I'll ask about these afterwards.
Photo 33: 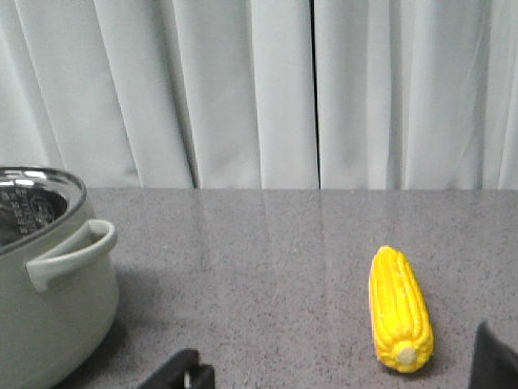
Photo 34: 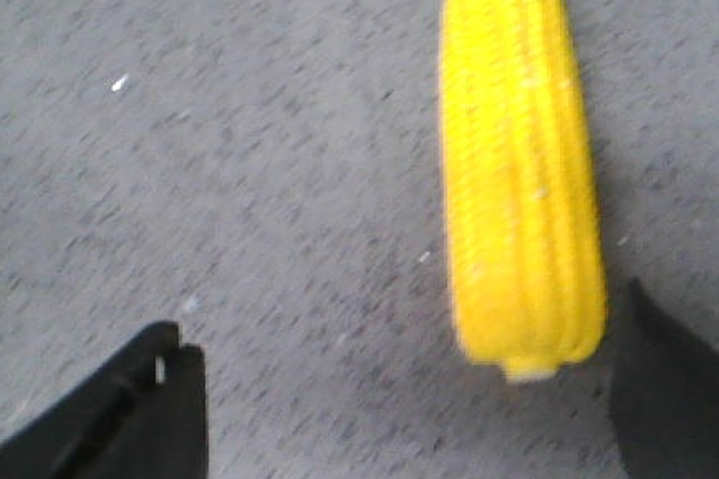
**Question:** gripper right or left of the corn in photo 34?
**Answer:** left

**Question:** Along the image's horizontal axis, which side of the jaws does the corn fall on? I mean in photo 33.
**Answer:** right

